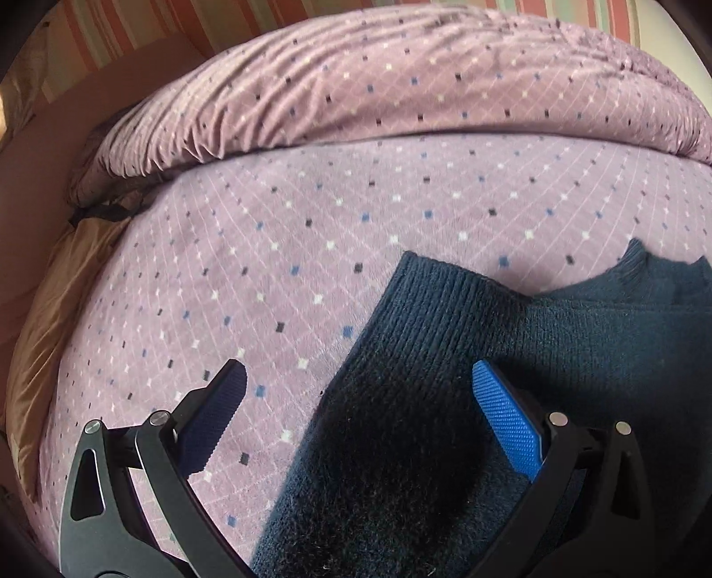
Of the point at (372, 443) and the point at (565, 166), the one in front from the camera's view is the point at (372, 443).
The point at (239, 387) sits 10.1 centimetres from the camera.
The straight-line distance between the point at (345, 133) and the point at (565, 166) is 26.5 centimetres.
distance from the point at (221, 102) to the point at (372, 443) is roughly 43.2 centimetres
Out of the point at (221, 102) and the point at (530, 81), closest to the camera is the point at (530, 81).
The scene depth at the point at (345, 133) is 31.3 centimetres.
